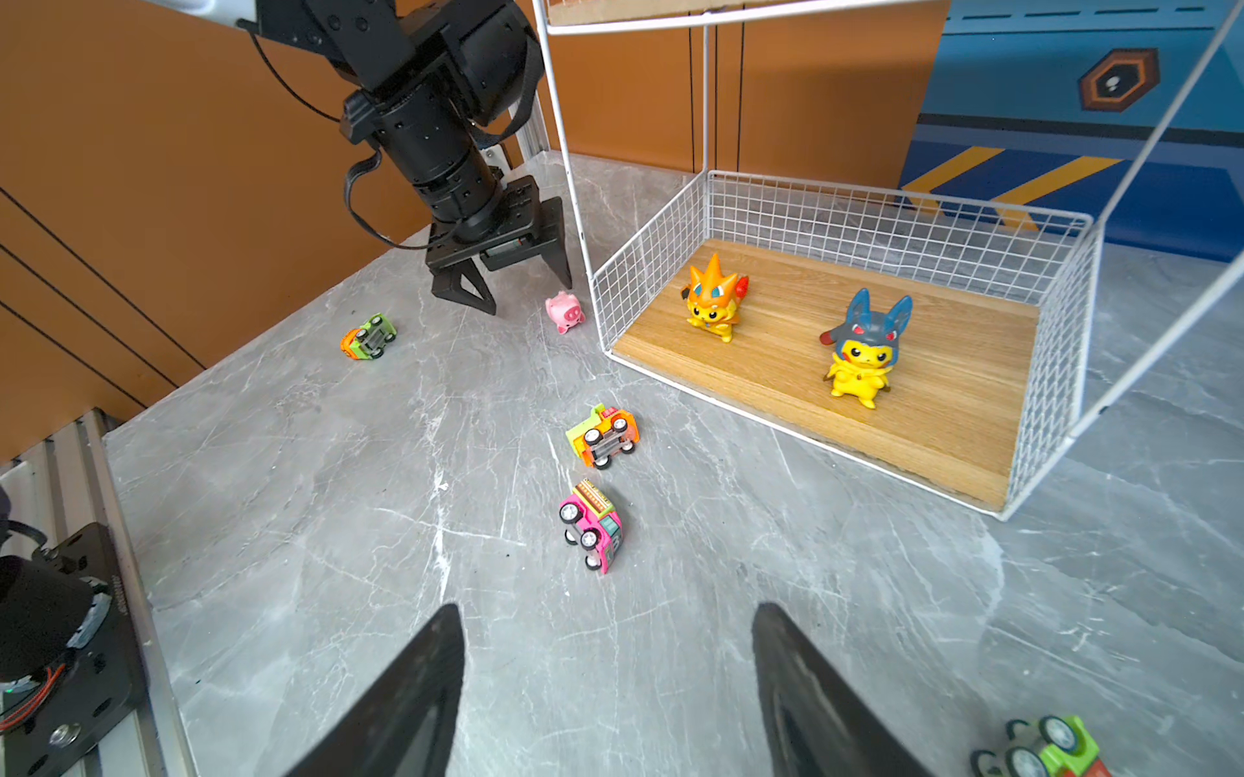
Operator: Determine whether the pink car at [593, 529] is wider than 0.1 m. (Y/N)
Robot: N
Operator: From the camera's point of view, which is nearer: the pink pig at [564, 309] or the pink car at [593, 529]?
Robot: the pink car
